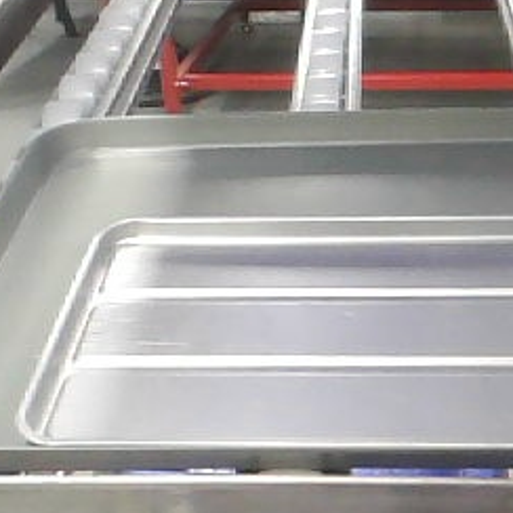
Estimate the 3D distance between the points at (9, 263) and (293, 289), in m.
0.131
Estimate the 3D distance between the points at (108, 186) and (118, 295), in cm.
10.3
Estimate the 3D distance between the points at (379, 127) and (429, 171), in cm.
4.2
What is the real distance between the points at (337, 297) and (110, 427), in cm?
11.3
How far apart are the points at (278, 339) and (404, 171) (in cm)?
15.3
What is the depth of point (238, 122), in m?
0.552
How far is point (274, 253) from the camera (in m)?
0.471
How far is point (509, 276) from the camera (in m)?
0.439
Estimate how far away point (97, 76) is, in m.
0.658
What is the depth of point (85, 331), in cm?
41.2
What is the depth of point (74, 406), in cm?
37.8
